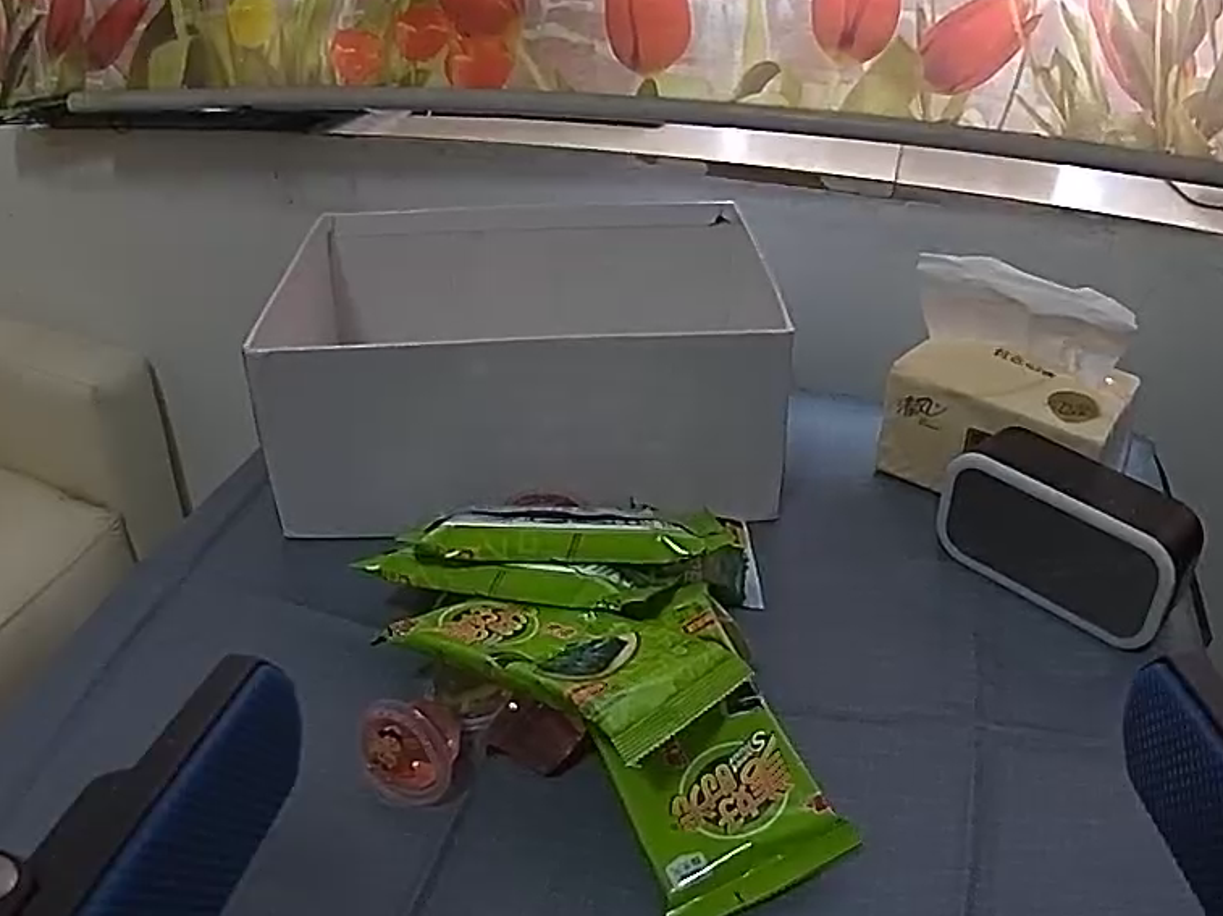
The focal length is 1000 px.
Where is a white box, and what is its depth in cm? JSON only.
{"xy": [600, 351], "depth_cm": 49.6}
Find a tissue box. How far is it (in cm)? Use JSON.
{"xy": [949, 394], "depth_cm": 55.4}
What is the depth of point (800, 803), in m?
0.357
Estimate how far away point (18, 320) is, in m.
1.004
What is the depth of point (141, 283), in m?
0.925
